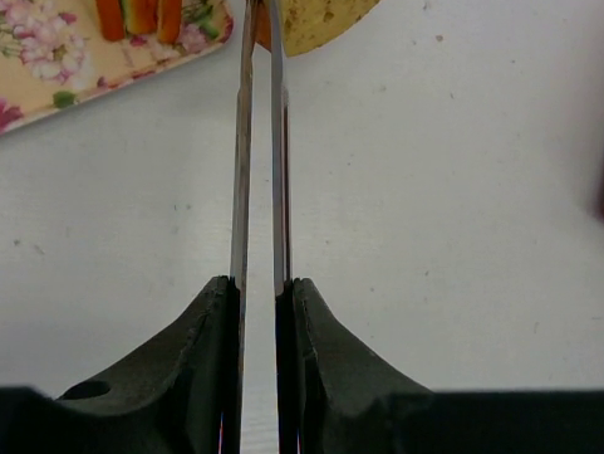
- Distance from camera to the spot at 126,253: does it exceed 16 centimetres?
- yes
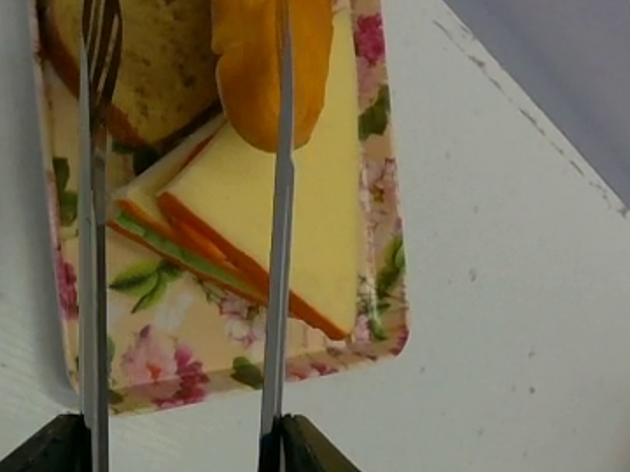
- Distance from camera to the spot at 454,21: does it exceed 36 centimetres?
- yes
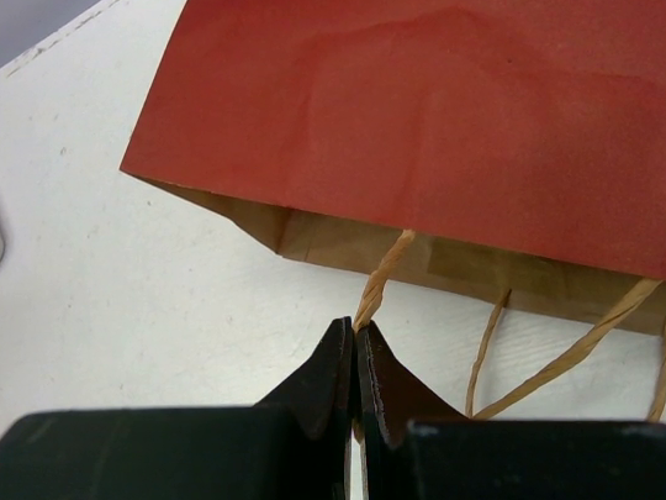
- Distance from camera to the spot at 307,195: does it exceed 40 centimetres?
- no
